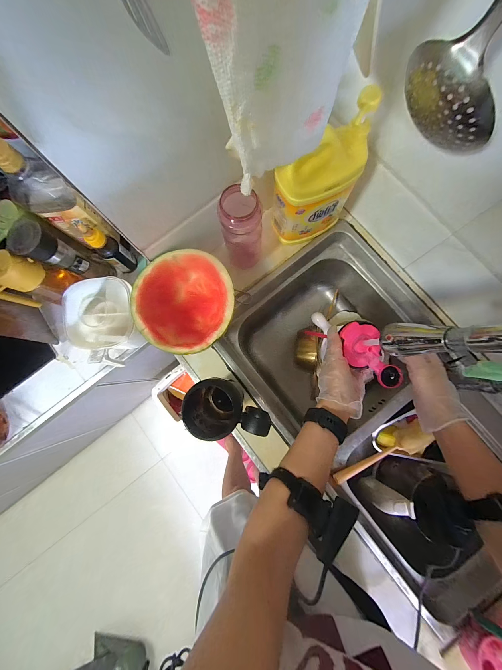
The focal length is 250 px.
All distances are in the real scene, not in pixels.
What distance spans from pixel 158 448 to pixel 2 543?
1037 mm

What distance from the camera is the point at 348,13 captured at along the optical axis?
0.188 m

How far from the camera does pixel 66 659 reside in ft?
4.304

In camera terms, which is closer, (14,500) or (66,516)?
(14,500)

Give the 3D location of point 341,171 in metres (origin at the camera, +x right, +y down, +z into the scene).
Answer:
(0.144, -0.262, 0.393)

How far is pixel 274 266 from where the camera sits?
0.576 meters

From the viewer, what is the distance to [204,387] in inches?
13.81

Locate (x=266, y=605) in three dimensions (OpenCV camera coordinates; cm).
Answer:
(1.4, 23.2, 21.1)

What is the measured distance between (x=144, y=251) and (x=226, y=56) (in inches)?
13.41

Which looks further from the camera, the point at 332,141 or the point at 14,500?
the point at 14,500

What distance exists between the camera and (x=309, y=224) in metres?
0.487

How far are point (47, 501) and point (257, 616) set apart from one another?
1842mm

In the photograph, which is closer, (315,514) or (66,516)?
(315,514)

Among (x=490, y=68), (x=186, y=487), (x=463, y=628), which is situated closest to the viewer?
(x=490, y=68)

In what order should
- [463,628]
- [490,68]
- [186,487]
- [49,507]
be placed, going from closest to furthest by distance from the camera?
[490,68]
[463,628]
[186,487]
[49,507]

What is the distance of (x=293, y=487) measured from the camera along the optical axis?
305 millimetres

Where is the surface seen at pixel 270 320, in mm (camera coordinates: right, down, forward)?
(62, -47, 778)

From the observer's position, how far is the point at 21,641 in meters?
1.299

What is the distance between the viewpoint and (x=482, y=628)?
0.441m

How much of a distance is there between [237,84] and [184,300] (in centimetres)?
41.6

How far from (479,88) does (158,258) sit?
0.464 metres

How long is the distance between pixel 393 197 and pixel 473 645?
815 mm

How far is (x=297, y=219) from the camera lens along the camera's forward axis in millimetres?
459
